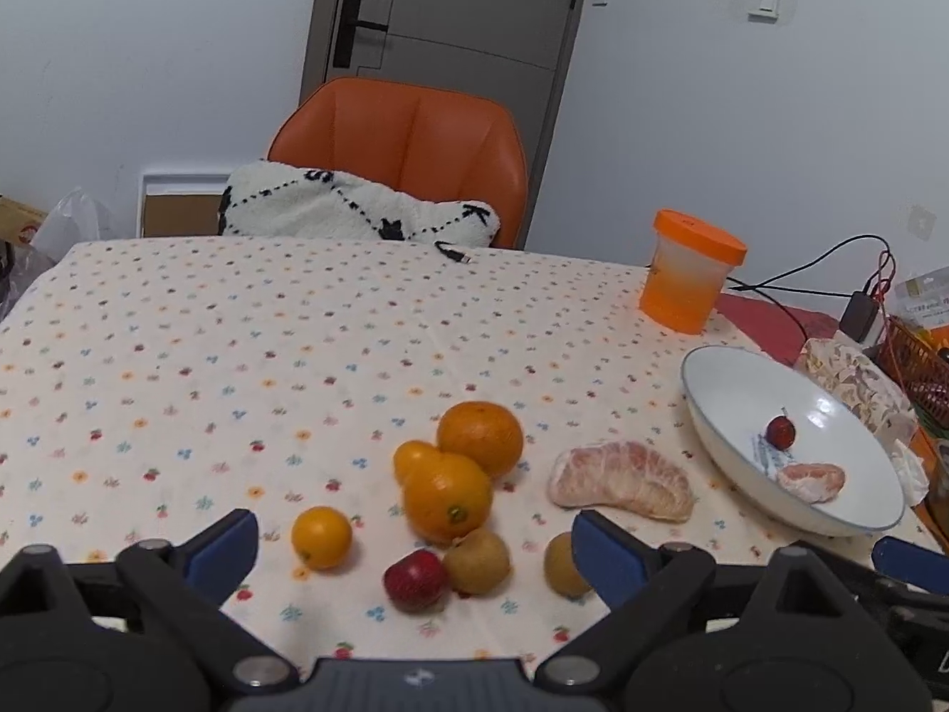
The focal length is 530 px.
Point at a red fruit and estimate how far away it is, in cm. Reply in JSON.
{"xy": [415, 580], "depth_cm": 19.0}
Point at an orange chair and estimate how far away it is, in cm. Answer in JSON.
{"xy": [409, 156], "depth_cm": 93.4}
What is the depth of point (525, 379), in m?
0.36
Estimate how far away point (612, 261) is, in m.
1.47
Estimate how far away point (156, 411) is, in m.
0.27
